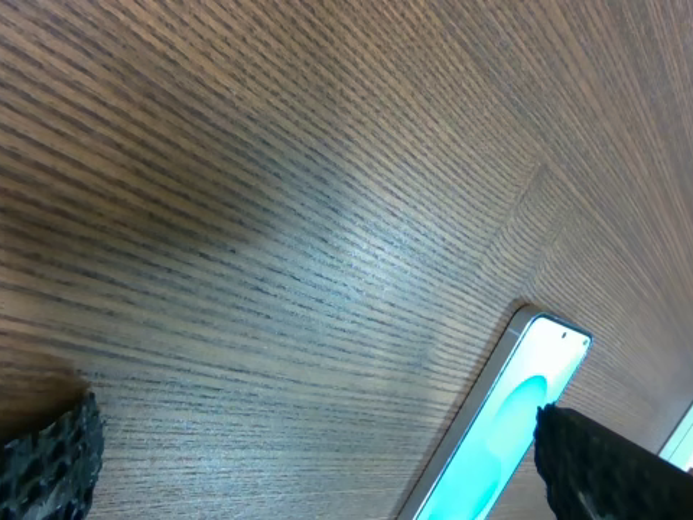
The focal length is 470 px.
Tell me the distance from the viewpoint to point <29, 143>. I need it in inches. 2.8 in
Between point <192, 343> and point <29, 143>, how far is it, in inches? 2.0 in
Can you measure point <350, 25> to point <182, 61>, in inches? 1.4 in
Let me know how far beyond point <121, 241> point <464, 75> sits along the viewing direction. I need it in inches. 1.4 in
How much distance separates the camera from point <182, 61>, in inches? 3.2 in
